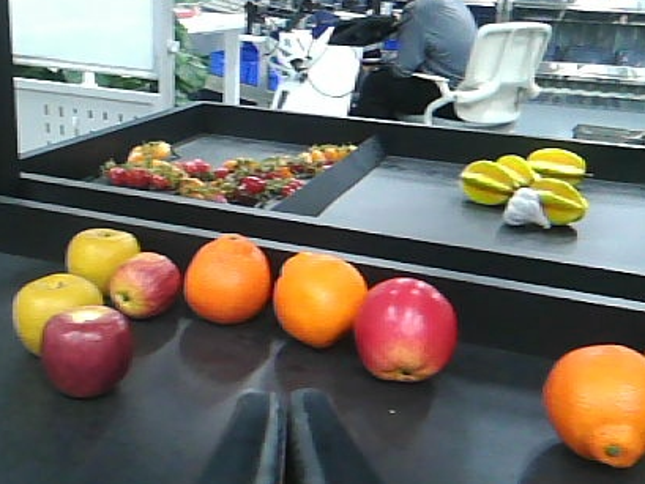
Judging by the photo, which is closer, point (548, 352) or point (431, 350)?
point (431, 350)

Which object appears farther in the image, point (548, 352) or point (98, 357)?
point (548, 352)

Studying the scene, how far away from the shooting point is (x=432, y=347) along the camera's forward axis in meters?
0.707

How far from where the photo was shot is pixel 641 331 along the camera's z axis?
771 millimetres

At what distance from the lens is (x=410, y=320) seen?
27.64 inches

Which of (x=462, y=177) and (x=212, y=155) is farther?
(x=212, y=155)

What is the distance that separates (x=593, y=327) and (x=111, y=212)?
24.72 inches

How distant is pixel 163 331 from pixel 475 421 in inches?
13.01

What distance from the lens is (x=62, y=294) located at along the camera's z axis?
2.387 ft

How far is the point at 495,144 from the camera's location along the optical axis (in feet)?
5.143

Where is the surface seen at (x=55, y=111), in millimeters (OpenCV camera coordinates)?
(-612, -300, 1771)

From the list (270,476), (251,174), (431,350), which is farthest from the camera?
(251,174)

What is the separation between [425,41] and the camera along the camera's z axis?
11.053 feet

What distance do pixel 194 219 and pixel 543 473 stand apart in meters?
0.560

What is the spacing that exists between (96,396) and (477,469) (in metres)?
0.327

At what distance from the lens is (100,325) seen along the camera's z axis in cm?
66.3

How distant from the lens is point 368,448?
0.632 m

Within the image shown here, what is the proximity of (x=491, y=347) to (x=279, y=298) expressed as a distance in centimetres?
22.9

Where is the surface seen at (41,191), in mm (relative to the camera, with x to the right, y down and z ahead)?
(-396, -71, 1085)

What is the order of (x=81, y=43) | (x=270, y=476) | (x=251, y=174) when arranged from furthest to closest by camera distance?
1. (x=81, y=43)
2. (x=251, y=174)
3. (x=270, y=476)

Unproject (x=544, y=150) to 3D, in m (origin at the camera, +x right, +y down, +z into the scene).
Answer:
(0.411, -0.170, 1.478)

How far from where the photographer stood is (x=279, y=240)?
970 millimetres

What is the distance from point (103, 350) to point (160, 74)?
1.107 m
